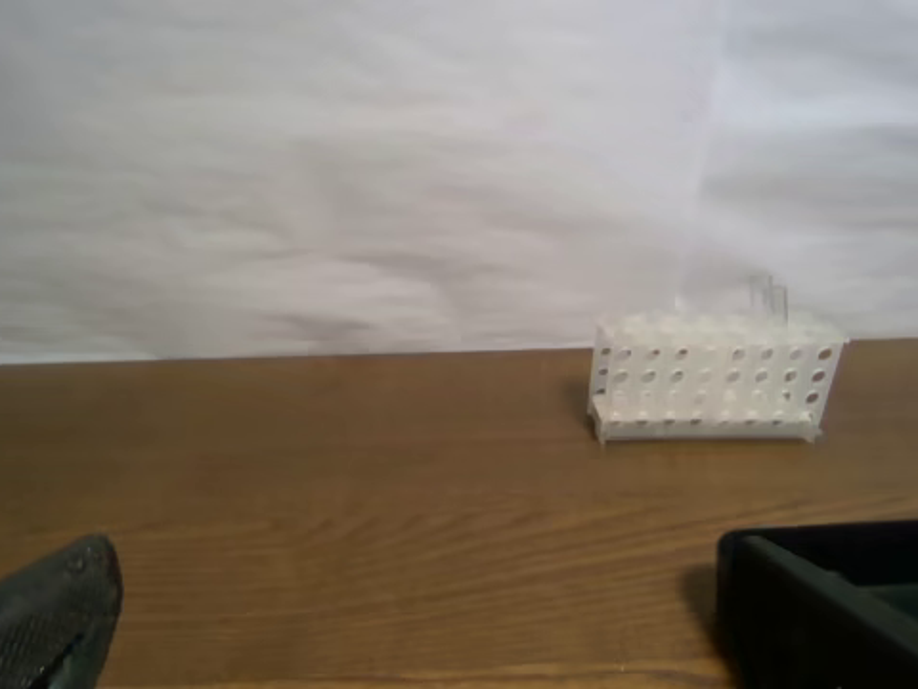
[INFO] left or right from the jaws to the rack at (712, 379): right
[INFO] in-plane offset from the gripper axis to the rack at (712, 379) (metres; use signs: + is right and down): [0.208, 0.165]
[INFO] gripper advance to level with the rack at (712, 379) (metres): 0.362
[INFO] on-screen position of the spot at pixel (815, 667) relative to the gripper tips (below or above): below
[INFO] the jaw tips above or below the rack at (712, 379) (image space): below
